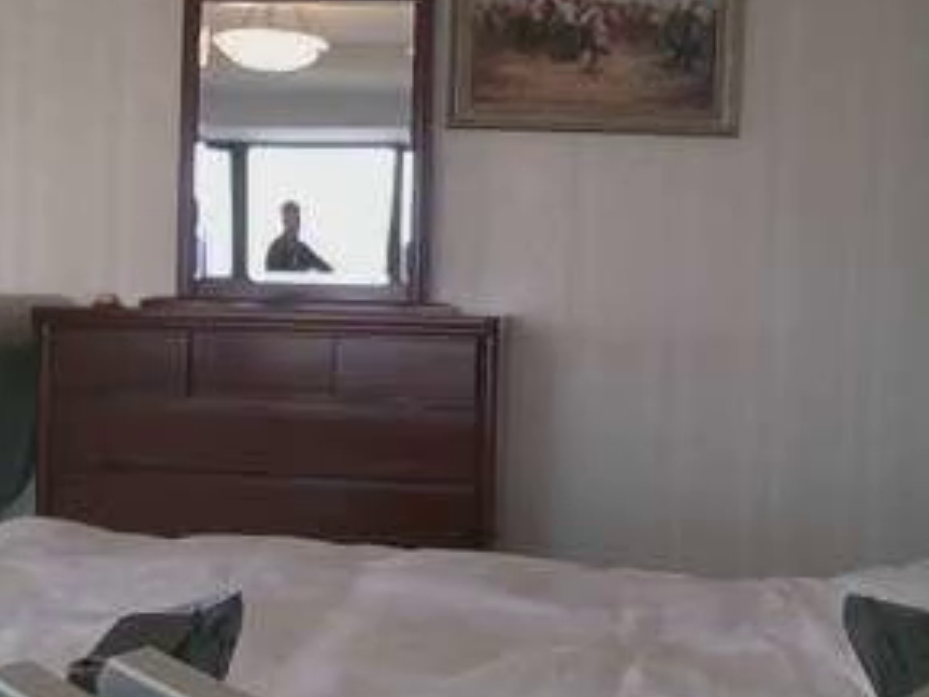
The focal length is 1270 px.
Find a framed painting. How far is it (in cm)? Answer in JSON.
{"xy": [598, 20], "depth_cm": 350.1}
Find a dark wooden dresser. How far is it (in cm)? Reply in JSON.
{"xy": [195, 417], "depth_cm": 313.0}
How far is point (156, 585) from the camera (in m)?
1.333
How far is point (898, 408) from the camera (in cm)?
346.5
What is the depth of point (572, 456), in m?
3.544
